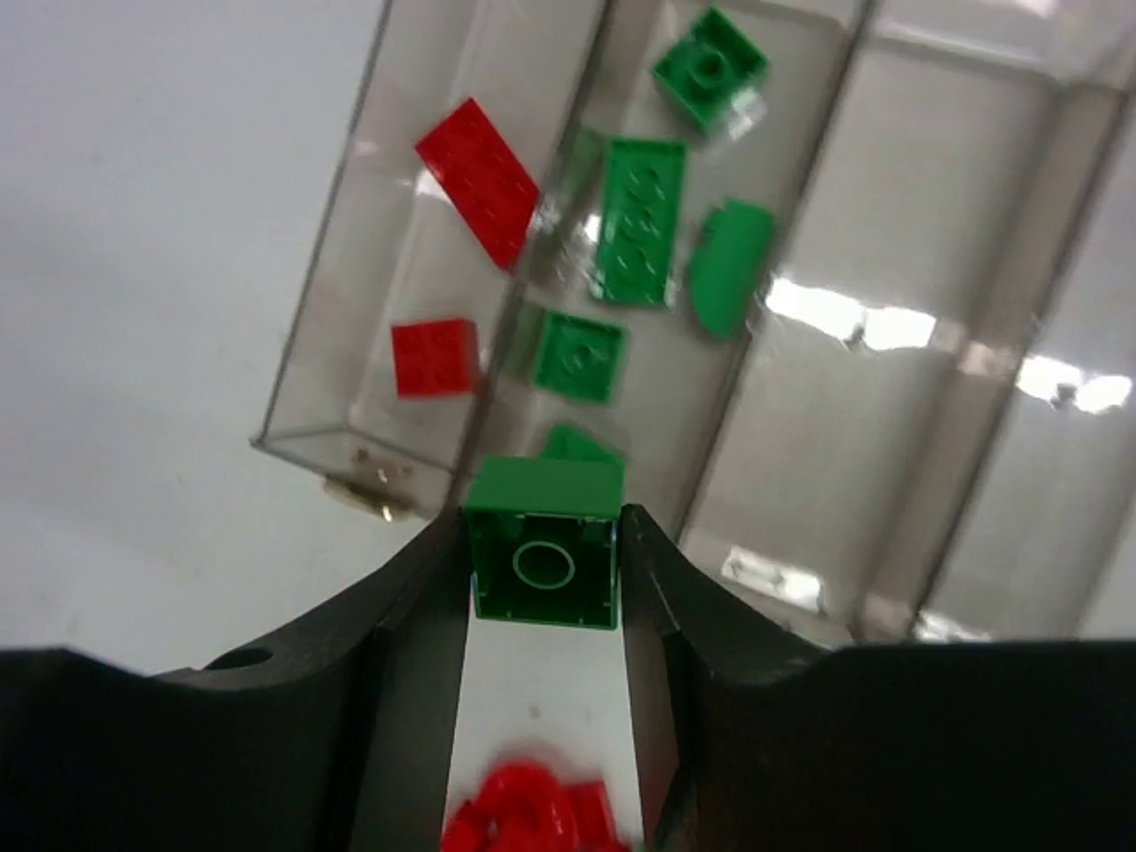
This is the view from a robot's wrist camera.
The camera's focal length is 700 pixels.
Question: Output the position of the green legos relative to the camera: x, y, z in cm, axes x right, y up, z backward.
Answer: (2.5, 8.5, -27.8)

